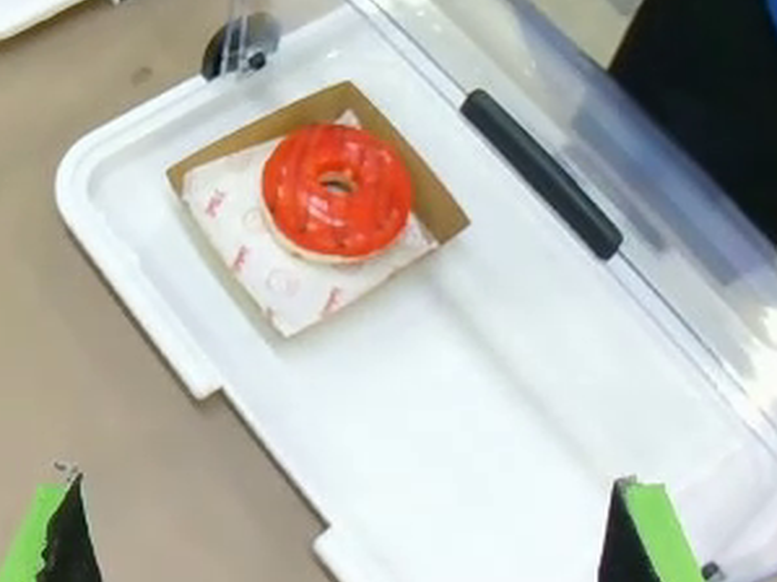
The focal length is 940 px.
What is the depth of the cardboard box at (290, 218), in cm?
58.8
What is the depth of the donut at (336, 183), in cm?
57.2
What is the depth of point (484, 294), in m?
0.577
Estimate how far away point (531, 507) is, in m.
0.515
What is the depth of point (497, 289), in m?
0.580
